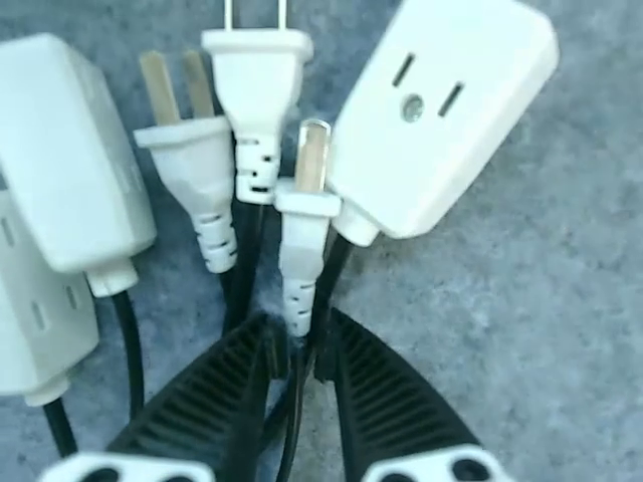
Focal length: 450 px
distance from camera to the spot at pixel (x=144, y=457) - 7.6 centimetres.
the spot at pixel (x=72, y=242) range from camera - 9.7 centimetres.
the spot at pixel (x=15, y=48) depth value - 9.1 centimetres.
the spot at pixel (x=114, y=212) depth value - 10.0 centimetres.
